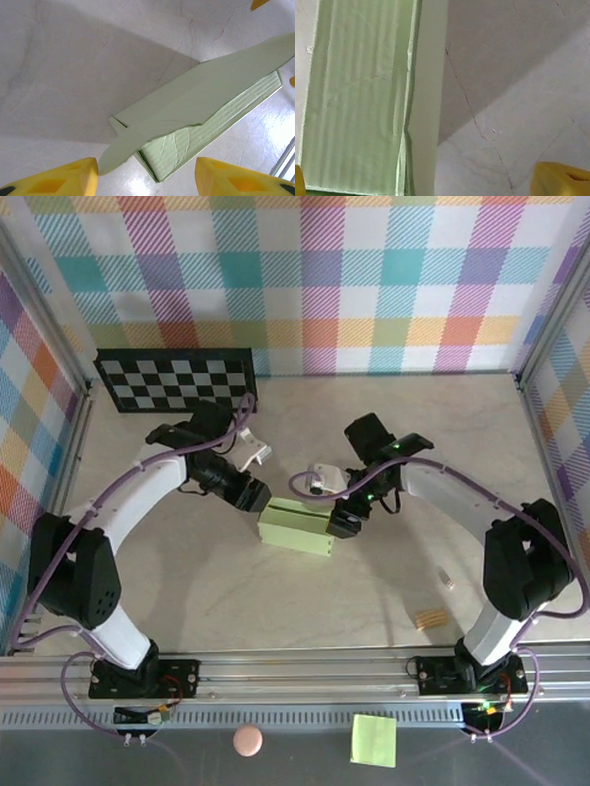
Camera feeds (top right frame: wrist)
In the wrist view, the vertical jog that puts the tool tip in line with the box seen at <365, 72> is 2.3 centimeters up.
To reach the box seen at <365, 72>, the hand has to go left.
